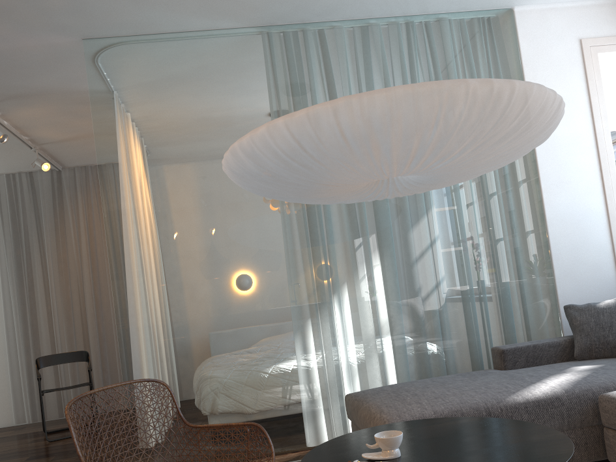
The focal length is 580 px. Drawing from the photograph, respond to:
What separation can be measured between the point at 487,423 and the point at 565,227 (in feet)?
7.53

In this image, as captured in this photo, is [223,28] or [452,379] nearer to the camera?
[452,379]

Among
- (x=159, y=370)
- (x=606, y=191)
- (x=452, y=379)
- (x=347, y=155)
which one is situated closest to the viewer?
(x=347, y=155)

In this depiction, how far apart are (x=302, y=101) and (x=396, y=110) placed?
6.45 feet

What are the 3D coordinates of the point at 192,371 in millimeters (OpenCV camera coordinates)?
(-711, 863, 3493)

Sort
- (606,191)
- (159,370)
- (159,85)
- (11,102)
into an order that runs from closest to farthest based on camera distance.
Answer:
(159,370) < (159,85) < (606,191) < (11,102)

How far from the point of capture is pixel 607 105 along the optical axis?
94.5 ft

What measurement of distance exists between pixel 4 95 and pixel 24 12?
1271 mm

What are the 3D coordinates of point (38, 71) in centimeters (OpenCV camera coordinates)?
(-185, -110, 403)

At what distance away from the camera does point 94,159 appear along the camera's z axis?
20.7 feet

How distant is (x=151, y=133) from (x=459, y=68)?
208 cm

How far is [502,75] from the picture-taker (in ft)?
13.2

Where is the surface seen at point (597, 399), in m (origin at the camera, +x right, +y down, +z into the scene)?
(1.32, 0.77, 2.61)

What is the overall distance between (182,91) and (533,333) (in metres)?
2.78

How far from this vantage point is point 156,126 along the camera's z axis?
3.66 metres

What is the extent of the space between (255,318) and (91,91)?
5.72ft

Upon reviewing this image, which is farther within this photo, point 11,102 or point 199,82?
point 11,102

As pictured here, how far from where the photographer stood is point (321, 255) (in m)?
3.69

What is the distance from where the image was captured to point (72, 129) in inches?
208

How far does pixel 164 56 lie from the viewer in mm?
3727

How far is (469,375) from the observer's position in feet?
10.8

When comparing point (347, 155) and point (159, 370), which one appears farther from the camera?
point (159, 370)

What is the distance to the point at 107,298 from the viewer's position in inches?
249
